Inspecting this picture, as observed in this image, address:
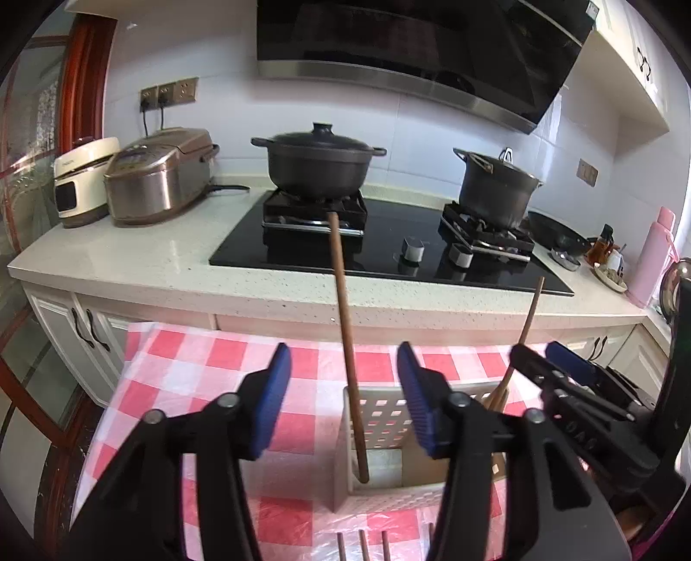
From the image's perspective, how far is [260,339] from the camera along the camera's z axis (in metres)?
0.40

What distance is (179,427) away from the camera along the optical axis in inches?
2.60

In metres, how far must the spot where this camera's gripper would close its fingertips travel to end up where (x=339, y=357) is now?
0.28

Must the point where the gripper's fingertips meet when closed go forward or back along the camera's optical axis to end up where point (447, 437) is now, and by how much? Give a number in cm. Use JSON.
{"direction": "back", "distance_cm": 6.2}

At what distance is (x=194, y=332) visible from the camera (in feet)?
1.28

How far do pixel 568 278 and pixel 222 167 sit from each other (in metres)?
1.14

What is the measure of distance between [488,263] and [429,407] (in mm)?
542

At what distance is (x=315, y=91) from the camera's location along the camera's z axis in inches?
26.14

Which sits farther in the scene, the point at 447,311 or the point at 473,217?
the point at 473,217

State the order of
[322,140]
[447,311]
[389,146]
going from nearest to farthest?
[447,311] < [322,140] < [389,146]

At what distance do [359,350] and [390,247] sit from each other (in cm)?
21.4

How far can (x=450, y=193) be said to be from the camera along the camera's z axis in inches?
34.28

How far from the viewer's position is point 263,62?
0.52m

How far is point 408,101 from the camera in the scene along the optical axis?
0.69m

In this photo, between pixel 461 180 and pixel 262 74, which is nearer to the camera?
pixel 262 74

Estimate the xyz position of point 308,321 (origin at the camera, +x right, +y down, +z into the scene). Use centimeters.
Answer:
(-5.1, 5.2, 36.8)

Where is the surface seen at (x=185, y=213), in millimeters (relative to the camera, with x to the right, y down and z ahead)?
(-402, -178, 572)

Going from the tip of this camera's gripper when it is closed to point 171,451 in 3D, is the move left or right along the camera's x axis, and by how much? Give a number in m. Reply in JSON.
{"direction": "left", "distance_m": 0.053}

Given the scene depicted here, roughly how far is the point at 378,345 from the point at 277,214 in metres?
0.32

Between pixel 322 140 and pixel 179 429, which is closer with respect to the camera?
pixel 179 429

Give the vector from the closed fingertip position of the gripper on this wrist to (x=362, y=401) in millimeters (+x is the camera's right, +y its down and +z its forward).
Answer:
(14, 56, 61)

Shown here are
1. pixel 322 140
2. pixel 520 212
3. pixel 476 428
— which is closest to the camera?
pixel 476 428

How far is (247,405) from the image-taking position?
0.255 feet

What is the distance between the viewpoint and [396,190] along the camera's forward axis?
2.753ft

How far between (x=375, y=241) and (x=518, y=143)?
2.557 feet

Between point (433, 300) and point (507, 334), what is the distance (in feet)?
0.62

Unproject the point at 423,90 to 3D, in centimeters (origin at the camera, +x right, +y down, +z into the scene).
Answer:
(23.1, -56.3, 60.2)
